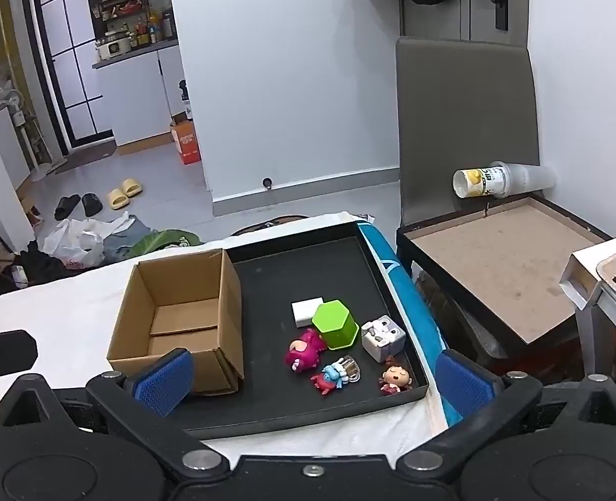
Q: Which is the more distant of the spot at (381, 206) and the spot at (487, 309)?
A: the spot at (381, 206)
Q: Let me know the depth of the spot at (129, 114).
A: roughly 2.49 m
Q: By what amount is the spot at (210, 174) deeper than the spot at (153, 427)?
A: roughly 1.62 m
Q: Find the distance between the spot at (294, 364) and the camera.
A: roughly 0.48 m
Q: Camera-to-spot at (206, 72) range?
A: roughly 1.40 m
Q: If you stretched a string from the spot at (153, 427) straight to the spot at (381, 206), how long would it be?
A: roughly 1.68 m
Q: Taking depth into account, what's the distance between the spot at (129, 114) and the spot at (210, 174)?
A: roughly 1.39 m
